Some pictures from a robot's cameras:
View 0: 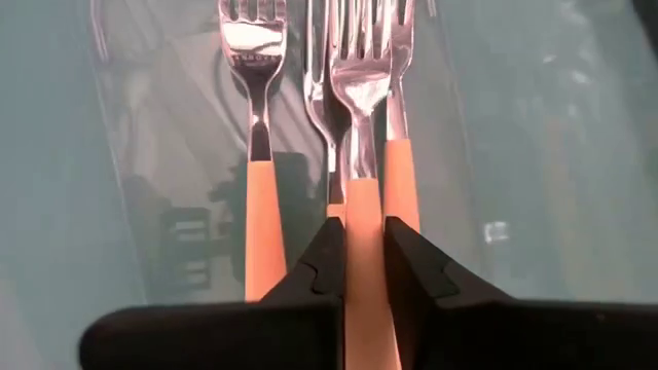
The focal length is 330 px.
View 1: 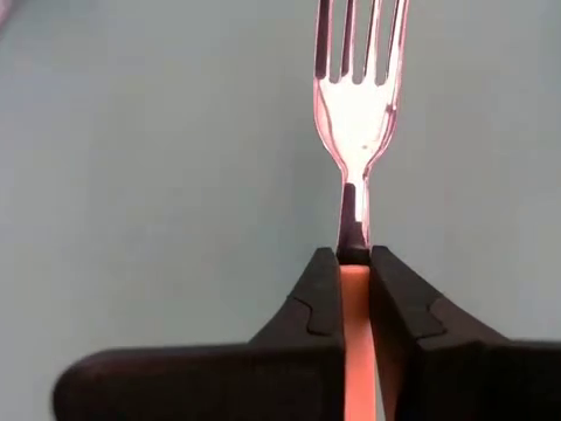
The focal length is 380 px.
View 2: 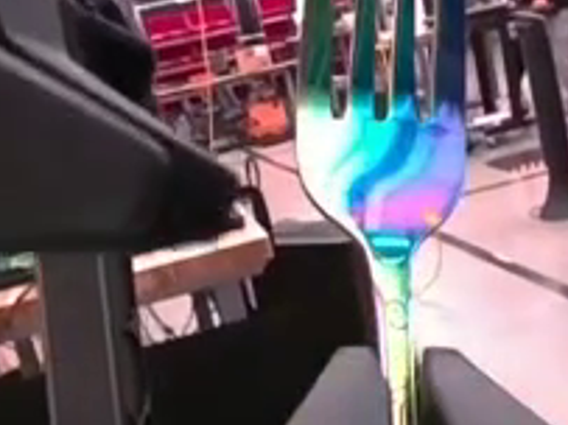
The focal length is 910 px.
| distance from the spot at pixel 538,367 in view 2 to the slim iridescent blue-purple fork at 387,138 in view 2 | 2.746m |
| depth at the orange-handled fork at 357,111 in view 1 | 0.102m |
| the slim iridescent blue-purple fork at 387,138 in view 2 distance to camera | 0.109m |
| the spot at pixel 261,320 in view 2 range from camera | 1.912m |
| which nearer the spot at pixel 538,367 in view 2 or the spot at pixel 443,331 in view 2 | the spot at pixel 538,367 in view 2 |
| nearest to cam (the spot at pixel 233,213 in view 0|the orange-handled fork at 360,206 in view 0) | the orange-handled fork at 360,206 in view 0 |
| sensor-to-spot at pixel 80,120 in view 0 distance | 0.125m |
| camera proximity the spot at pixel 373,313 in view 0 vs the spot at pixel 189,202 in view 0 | the spot at pixel 373,313 in view 0 |
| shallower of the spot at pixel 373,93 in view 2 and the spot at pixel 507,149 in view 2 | the spot at pixel 373,93 in view 2 |
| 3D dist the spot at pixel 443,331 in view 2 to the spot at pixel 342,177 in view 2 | 3.141m |
